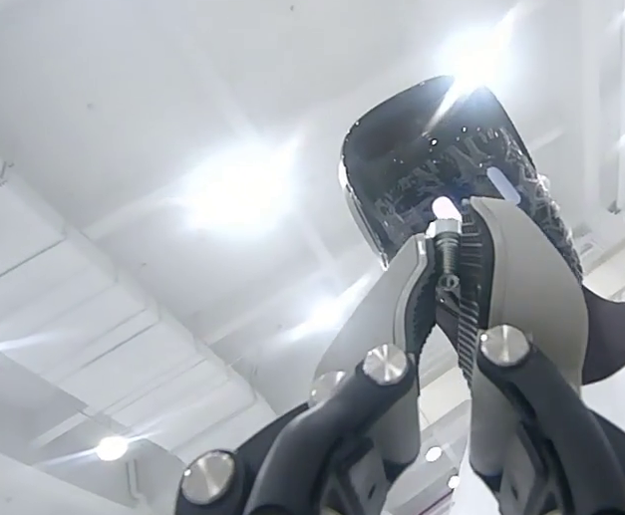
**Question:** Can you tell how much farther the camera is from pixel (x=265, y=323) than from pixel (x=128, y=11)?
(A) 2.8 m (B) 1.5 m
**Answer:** (B) 1.5 m

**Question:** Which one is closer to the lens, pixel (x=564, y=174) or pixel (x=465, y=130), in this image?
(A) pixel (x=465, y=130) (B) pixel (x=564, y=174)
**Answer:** (A) pixel (x=465, y=130)

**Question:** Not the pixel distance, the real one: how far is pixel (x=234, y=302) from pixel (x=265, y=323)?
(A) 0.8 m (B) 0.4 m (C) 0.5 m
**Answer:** (B) 0.4 m

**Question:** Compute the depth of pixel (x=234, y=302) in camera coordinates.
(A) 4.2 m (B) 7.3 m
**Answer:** (A) 4.2 m

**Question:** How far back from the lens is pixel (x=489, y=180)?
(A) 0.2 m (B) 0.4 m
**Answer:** (B) 0.4 m

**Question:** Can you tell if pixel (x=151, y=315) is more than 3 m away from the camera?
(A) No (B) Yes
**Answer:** (B) Yes

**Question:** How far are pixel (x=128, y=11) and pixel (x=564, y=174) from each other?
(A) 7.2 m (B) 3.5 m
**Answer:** (B) 3.5 m

